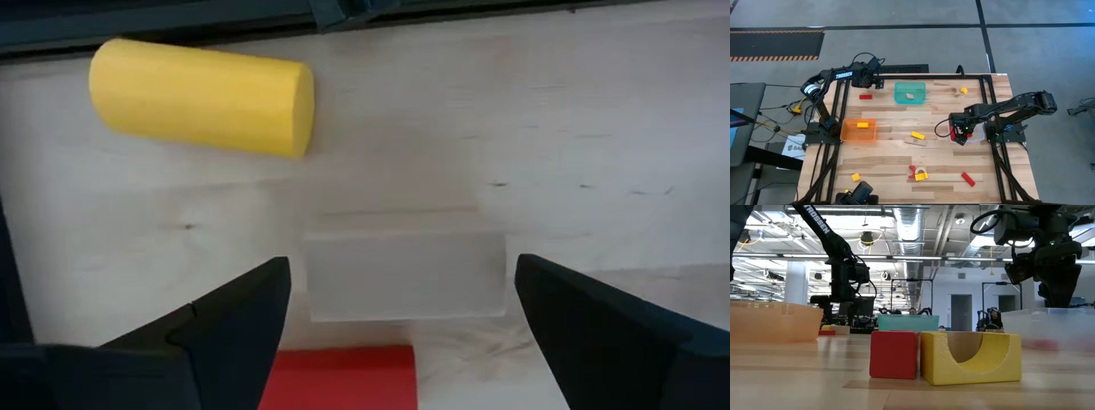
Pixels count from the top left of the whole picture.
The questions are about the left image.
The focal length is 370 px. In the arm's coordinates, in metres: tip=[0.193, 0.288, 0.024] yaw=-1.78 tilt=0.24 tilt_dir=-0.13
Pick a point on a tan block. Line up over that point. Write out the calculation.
Tan block: pixel (405, 274)
Spot straight below the gripper: (400, 264)
Offset right in the image ≈ 0.002 m
Offset up in the image ≈ -0.004 m
Image right, in the arm's axes = (cos(yaw), sin(yaw)) = (cos(-1.78), sin(-1.78)) = (-0.208, -0.978)
Image up, in the arm's axes = (-sin(yaw), cos(yaw)) = (0.978, -0.208)
Move = offset right × image right + offset up × image up = 0.002 × (-0.208, -0.978) + (-0.004) × (0.978, -0.208) = (-0.004, -0.001) m
New position = tip + move = (0.193, 0.288) + (-0.004, -0.001) = (0.189, 0.287) m
Distance to move = √((-0.004)² + (-0.001)²) = 0.004 m
Lined up before moving (within 0.02 m)? 0.004 < 0.02, so yes
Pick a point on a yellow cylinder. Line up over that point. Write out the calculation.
Yellow cylinder: pixel (204, 97)
Spot straight below the gripper: (400, 264)
Offset right in the image ≈ -0.059 m
Offset up in the image ≈ 0.052 m
Image right, in the arm's axes = (cos(yaw), sin(yaw)) = (cos(-1.78), sin(-1.78)) = (-0.208, -0.978)
Image up, in the arm's axes = (-sin(yaw), cos(yaw)) = (0.978, -0.208)
Move = offset right × image right + offset up × image up = -0.059 × (-0.208, -0.978) + 0.052 × (0.978, -0.208) = (0.063, 0.047) m
New position = tip + move = (0.193, 0.288) + (0.063, 0.047) = (0.256, 0.335) m
Distance to move = √(0.063² + 0.047²) = 0.079 m
Lined up before moving (within 0.02 m)? 0.079 ≥ 0.02, so no
